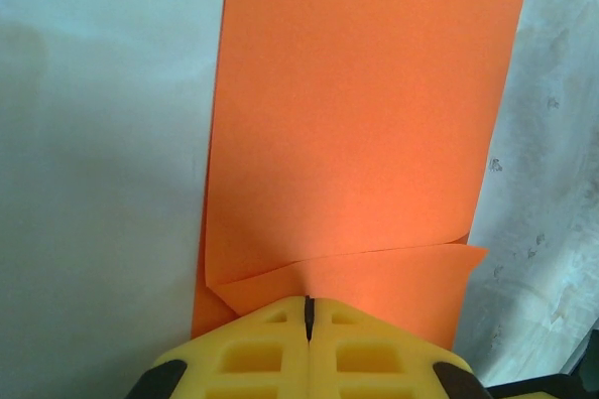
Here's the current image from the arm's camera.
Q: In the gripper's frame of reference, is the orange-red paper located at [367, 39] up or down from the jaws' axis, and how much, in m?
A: 0.060 metres up
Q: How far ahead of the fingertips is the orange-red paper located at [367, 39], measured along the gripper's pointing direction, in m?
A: 0.025 metres
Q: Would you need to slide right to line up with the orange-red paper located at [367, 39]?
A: yes
